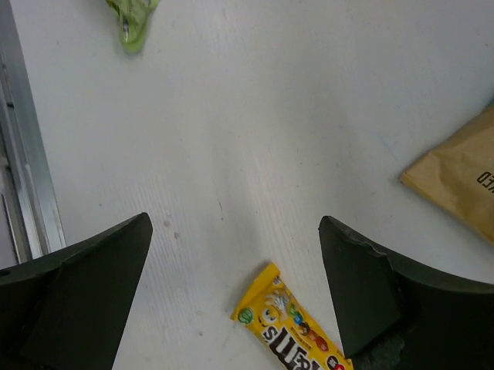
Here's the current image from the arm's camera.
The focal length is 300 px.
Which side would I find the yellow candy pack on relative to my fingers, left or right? right
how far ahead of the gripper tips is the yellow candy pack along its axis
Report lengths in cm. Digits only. 0.9
